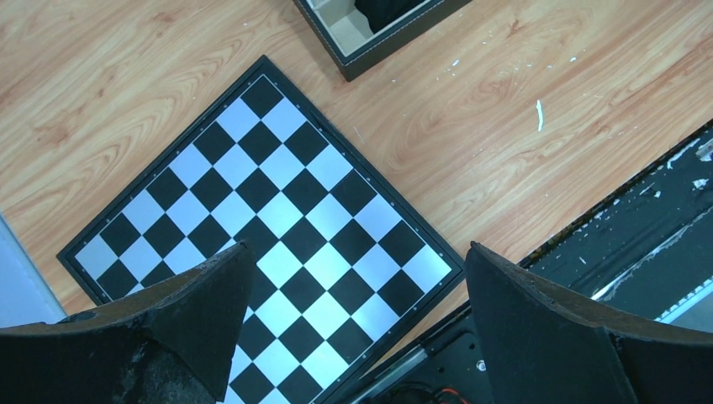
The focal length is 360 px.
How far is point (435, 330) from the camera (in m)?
0.388
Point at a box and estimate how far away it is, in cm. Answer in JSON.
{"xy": [337, 20], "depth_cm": 40.6}
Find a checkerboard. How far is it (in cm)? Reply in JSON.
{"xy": [261, 180], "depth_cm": 38.2}
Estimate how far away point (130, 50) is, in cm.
42.1
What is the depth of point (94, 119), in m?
0.419
